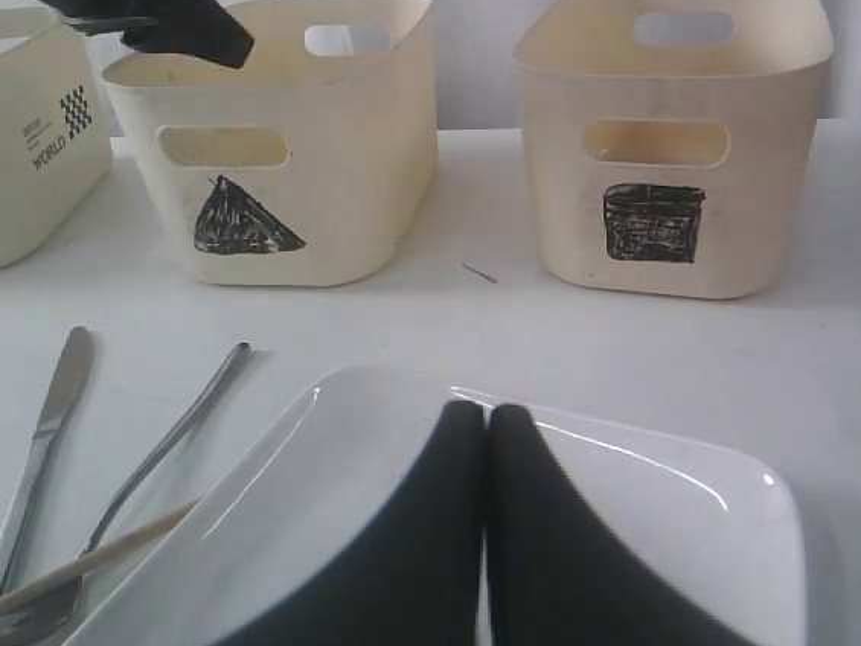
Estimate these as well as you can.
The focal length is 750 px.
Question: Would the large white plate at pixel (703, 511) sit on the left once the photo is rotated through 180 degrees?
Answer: Yes

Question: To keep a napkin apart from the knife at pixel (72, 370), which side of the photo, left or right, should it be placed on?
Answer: Right

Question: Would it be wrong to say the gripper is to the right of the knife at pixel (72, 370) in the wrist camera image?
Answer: No

